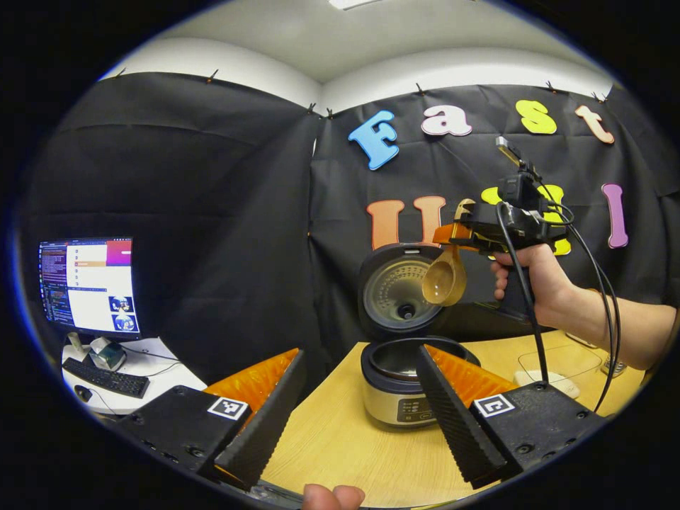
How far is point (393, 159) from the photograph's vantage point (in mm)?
880

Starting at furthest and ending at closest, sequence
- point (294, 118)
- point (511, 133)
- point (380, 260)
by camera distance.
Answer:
1. point (294, 118)
2. point (511, 133)
3. point (380, 260)

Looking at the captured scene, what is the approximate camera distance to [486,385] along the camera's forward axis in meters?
0.07

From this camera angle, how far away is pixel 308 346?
0.92 m

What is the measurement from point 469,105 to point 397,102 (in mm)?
366

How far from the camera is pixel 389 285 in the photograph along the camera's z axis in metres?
0.46

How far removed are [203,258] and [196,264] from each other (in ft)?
0.12

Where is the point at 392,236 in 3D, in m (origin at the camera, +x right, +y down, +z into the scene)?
(0.203, -0.083, 0.849)

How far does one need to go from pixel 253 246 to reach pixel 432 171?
30.62 inches

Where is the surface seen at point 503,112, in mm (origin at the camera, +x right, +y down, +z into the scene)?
(664, -698, 565)

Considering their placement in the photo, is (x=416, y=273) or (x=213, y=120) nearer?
(x=416, y=273)

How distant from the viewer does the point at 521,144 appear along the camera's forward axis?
0.55m

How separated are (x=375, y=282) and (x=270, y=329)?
588 millimetres

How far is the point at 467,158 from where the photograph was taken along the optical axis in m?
0.69

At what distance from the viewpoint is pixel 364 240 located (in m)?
0.89

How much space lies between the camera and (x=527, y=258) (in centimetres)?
17.8

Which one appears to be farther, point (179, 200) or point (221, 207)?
point (221, 207)

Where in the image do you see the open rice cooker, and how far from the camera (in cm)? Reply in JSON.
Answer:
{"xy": [401, 382], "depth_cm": 29.4}

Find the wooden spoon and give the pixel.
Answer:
(445, 280)
